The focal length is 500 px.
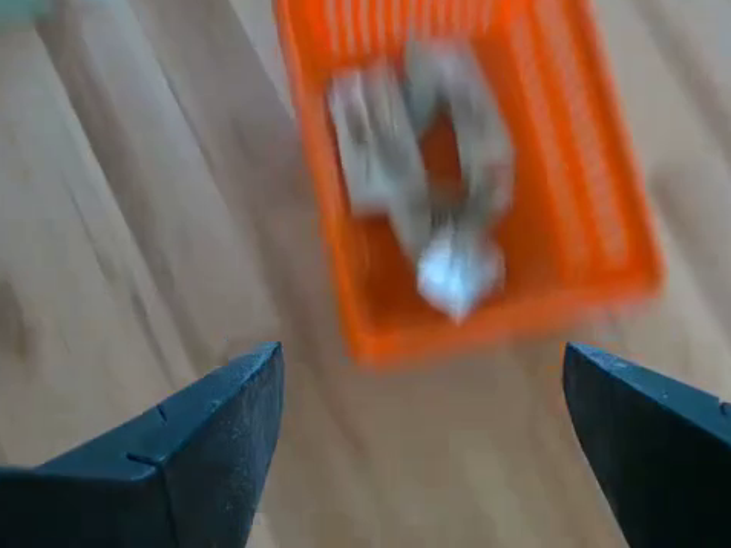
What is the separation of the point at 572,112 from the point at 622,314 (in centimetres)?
9.5

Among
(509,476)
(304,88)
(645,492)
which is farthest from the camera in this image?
(509,476)

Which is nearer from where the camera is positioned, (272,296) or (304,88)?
(304,88)

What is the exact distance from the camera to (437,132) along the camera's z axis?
23.3 centimetres

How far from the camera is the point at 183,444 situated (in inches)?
2.53

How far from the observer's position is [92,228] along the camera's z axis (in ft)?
0.75

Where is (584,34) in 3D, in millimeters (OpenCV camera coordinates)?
(81, -89, 180)

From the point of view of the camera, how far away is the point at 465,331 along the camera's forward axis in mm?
169

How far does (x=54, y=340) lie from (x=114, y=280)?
37 mm

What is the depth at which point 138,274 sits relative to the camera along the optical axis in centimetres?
22.6

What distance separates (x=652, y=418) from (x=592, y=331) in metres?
0.16

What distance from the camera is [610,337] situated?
0.22 metres

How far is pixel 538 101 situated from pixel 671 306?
0.11m

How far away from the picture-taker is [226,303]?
225 mm

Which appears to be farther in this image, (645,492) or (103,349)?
(103,349)

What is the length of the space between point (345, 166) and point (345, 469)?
136 millimetres

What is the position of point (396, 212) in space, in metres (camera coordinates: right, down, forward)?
(0.014, -0.028, 0.228)

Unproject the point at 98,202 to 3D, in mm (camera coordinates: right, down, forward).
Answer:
(-121, -32, 230)

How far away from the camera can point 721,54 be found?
236 millimetres

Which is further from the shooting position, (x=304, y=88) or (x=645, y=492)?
(x=304, y=88)

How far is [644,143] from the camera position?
0.23m

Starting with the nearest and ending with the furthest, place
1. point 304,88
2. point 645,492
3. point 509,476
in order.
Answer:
point 645,492
point 304,88
point 509,476

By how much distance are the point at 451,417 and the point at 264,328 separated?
92mm
